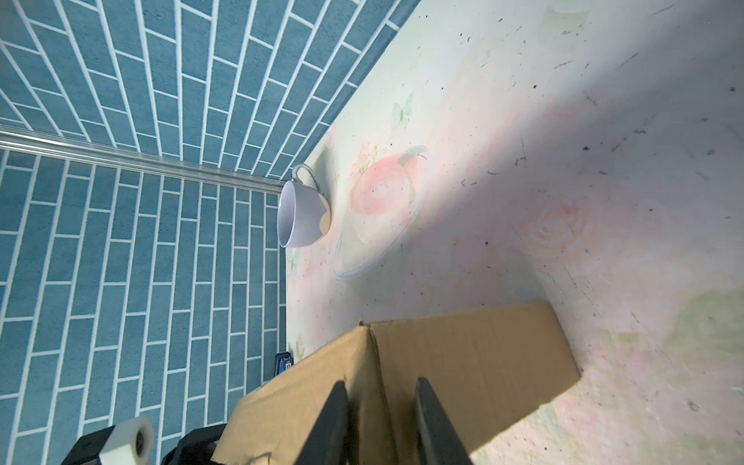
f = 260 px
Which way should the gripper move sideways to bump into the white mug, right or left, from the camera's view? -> Left.
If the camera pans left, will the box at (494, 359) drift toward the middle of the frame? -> No.
